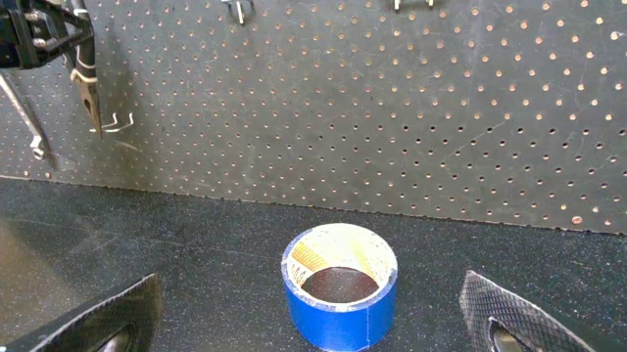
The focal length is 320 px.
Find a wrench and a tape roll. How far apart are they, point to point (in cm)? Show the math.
Wrench: pixel (37, 136), depth ≈ 48.6 cm
Tape roll: pixel (343, 327), depth ≈ 22.3 cm
Offset across the image ≈ 47.2 cm
Depth offset = 48.6 - 22.3 = 26.3 cm
Straight-line distance = sqrt(offset across the image^2 + depth offset^2) = sqrt(47.2^2 + 26.3^2) = 54.0 cm
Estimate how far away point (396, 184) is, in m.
0.361
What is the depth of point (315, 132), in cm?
36.3
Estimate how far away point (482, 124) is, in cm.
31.3
